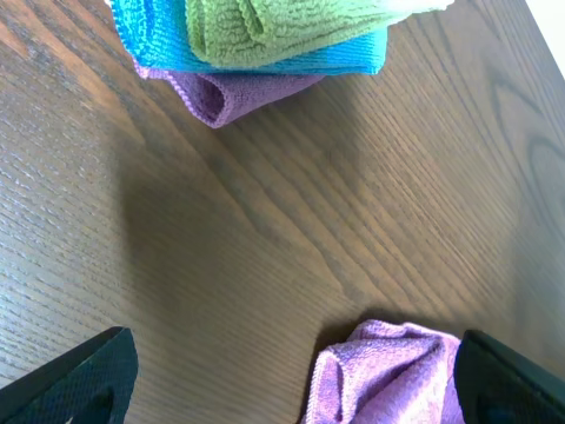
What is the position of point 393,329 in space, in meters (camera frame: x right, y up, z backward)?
(0.084, -0.088, -0.284)

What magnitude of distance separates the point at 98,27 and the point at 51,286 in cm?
12.5

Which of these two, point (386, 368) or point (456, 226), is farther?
point (456, 226)

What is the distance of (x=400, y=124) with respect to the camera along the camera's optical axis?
29.0 cm

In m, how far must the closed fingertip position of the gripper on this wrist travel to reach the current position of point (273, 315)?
0.15

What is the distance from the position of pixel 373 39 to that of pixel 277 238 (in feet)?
0.42

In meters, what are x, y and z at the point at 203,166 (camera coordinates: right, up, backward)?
(-0.044, 0.025, -0.214)

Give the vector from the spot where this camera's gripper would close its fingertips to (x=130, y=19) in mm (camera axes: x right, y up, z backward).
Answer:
(-57, 105, -46)

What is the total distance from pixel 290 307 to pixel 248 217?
6.6 cm

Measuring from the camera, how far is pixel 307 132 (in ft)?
0.81

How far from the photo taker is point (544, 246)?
0.41 m

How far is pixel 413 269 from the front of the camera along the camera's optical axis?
1.004ft

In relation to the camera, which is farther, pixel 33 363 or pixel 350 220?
pixel 350 220

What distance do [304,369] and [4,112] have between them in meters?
0.22

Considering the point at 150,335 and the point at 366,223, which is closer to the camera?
the point at 150,335

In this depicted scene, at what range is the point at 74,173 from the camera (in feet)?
0.60

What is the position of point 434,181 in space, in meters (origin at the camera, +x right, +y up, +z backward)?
(0.127, 0.025, -0.314)

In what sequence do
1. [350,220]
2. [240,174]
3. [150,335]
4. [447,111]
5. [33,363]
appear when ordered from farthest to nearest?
1. [447,111]
2. [350,220]
3. [240,174]
4. [150,335]
5. [33,363]

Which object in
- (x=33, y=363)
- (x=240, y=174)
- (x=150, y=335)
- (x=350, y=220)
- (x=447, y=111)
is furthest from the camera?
(x=447, y=111)

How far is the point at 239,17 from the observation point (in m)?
0.13

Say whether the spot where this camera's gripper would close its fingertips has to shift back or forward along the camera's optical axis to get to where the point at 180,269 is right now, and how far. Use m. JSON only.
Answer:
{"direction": "forward", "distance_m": 0.115}

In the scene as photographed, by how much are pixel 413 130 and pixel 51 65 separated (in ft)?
0.80

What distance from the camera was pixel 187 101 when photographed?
0.612 feet

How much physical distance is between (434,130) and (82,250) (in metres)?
0.27

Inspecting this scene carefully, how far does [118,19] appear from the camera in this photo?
14.2 cm

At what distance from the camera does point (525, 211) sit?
1.280ft

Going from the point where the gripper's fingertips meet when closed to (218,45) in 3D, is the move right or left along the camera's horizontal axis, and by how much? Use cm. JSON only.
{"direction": "left", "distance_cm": 2.5}
